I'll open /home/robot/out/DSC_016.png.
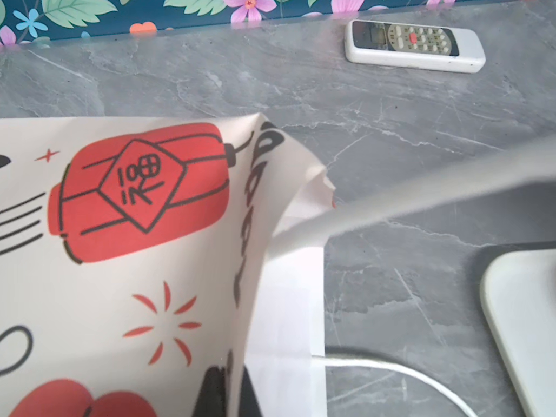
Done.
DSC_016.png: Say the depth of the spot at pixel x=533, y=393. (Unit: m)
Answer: Its depth is about 0.236m.
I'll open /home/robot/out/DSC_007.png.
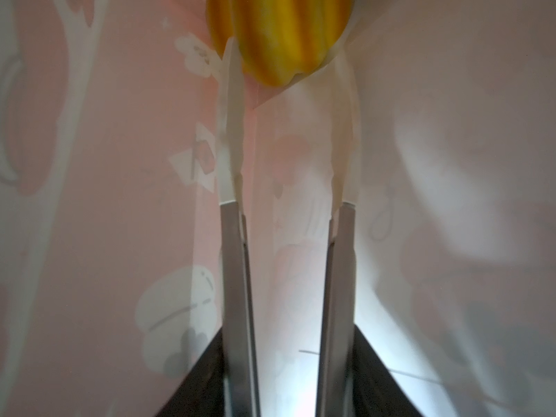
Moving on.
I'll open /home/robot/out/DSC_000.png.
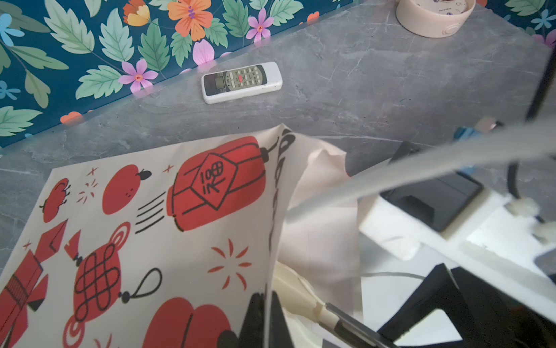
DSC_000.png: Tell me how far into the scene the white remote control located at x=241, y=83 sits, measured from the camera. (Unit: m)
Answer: It's 0.370m away.
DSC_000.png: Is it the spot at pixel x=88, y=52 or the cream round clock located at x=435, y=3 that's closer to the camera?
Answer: Going with the spot at pixel x=88, y=52.
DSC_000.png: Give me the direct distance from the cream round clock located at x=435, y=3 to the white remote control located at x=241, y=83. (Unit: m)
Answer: Around 0.400m.
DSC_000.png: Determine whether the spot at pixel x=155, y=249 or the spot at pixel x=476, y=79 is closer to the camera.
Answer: The spot at pixel x=155, y=249 is in front.
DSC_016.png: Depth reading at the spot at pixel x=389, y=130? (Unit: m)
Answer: Somewhere near 0.337m.
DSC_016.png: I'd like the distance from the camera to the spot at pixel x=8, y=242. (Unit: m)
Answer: The camera is 0.141m from the spot at pixel x=8, y=242.
